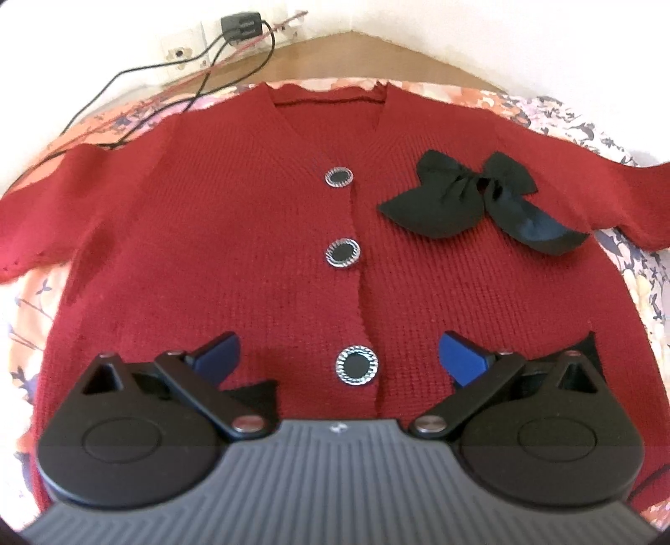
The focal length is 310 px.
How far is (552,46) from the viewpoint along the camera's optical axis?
0.300 metres

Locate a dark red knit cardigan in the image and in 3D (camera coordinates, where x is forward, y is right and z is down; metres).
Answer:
(235, 218), at (0.213, -0.074, -0.030)

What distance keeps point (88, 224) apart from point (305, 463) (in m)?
0.269

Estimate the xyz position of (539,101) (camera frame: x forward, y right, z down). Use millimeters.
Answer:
(360, 310, -245)

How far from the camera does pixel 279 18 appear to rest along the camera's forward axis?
39.7 centimetres

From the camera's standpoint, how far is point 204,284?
0.182 m

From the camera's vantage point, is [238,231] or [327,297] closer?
[327,297]

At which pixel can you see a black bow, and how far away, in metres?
[473,196], 0.231 metres

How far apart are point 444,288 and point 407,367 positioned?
5.7 centimetres

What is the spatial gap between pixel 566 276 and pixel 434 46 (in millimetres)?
491

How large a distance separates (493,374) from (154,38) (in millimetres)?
542

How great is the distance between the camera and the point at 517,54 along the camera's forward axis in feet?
1.170

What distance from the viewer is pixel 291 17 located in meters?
0.394

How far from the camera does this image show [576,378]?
7.2 centimetres

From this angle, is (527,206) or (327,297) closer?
(327,297)

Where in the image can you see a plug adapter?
[240, 26]

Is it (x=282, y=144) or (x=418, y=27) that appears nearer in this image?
(x=282, y=144)

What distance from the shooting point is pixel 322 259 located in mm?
196

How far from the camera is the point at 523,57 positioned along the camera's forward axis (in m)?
0.352

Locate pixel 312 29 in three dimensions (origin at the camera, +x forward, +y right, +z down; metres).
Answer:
(0.498, -0.053, -0.460)

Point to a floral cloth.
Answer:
(636,268)
